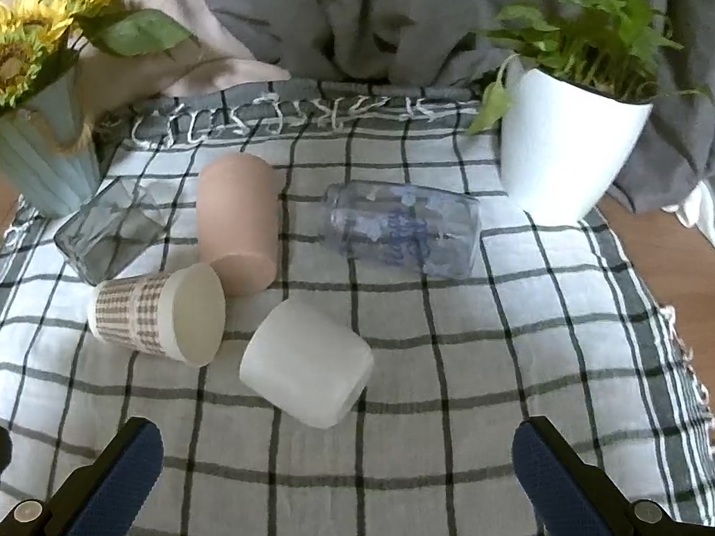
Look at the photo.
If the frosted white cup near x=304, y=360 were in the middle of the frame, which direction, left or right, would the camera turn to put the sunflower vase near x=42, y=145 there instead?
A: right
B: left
B
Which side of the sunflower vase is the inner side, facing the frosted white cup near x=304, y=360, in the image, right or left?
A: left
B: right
B
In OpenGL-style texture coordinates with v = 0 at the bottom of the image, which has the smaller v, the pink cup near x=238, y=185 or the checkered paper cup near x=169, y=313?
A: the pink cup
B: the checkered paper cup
B
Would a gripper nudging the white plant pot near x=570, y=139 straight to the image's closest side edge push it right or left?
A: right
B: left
A
